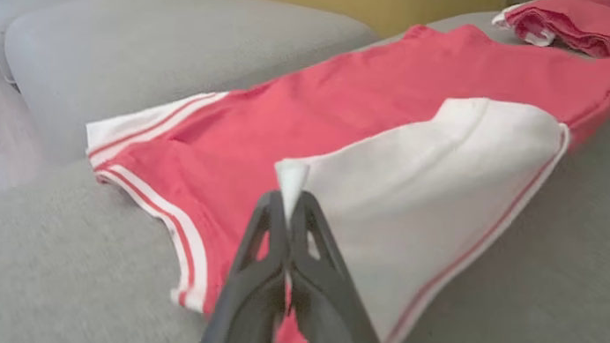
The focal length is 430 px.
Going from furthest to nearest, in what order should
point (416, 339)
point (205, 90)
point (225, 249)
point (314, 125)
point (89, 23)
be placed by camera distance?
1. point (89, 23)
2. point (205, 90)
3. point (314, 125)
4. point (225, 249)
5. point (416, 339)

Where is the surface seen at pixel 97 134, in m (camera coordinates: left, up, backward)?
(0.168, 0.030, -0.339)

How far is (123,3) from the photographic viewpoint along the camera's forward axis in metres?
1.048

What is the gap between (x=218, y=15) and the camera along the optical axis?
0.831 m

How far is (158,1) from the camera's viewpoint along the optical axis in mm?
1029

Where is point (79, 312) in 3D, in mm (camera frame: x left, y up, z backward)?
(114, -71, -211)

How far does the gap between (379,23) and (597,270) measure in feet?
2.291

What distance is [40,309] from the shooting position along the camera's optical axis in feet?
0.704

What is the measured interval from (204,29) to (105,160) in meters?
0.487

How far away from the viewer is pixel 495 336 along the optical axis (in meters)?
0.189

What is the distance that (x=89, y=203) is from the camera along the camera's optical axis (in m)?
0.295

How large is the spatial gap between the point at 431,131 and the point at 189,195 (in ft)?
0.565

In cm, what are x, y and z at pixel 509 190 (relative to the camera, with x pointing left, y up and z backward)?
(-7.4, -0.7, -15.9)

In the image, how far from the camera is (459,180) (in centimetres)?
14.3

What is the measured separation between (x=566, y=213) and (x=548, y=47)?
244mm

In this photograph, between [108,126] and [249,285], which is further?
[108,126]

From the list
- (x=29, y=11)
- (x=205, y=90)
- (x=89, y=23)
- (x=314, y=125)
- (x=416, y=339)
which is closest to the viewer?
(x=416, y=339)

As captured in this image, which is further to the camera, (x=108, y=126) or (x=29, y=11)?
(x=29, y=11)

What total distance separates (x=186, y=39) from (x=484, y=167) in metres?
0.658

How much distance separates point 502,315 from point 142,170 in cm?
23.1

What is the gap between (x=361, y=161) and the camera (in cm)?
12.6

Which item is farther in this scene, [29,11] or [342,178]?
[29,11]

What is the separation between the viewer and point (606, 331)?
19.1 centimetres
